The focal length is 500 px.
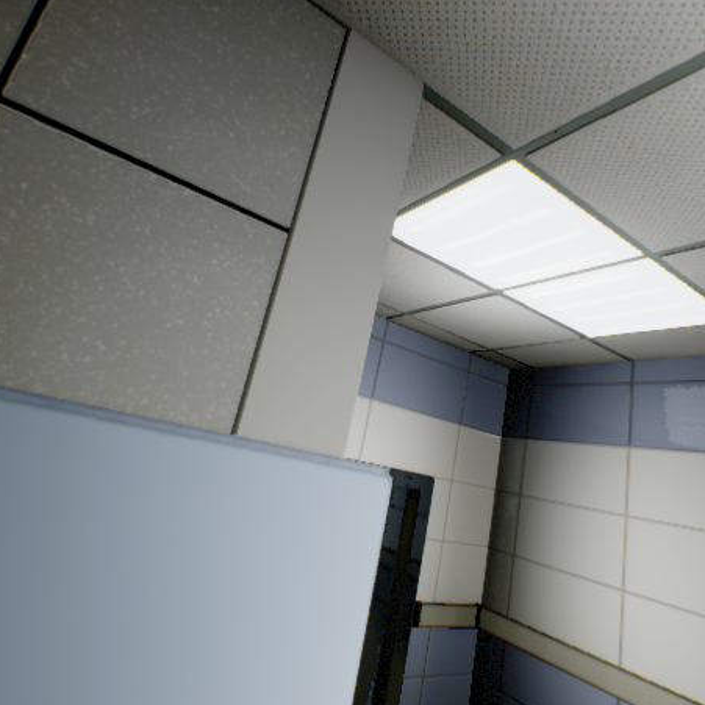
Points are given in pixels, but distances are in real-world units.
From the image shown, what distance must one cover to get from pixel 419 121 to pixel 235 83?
2.47ft

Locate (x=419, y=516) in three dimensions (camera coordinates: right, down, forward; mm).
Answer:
(581, 1339, 4266)

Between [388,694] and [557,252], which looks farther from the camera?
[388,694]

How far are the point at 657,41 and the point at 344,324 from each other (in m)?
1.14

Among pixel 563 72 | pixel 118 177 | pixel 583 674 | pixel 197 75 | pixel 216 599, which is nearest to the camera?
pixel 216 599

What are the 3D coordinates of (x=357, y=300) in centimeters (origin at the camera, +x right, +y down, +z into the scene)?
(2, -15, 137)

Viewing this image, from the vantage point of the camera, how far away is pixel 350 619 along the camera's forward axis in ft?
3.65

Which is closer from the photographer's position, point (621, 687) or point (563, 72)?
point (563, 72)

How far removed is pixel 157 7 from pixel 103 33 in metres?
0.16

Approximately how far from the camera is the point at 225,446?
3.39 ft

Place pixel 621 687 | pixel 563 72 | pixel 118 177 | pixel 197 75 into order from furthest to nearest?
pixel 621 687 → pixel 563 72 → pixel 197 75 → pixel 118 177

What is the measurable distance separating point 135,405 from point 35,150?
558 mm

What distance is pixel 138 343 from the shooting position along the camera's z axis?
3.67 ft

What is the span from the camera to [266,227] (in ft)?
4.22

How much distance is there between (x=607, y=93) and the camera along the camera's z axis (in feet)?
4.68

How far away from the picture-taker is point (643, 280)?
8.35 ft

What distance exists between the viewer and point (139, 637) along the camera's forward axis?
94cm

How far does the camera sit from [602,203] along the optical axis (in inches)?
77.9

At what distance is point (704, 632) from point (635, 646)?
19.0 inches

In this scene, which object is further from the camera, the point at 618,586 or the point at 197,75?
the point at 618,586

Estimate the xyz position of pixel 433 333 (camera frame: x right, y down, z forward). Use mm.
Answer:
(733, -185, 4365)

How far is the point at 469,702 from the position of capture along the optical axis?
442 centimetres

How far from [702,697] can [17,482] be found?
3864 millimetres
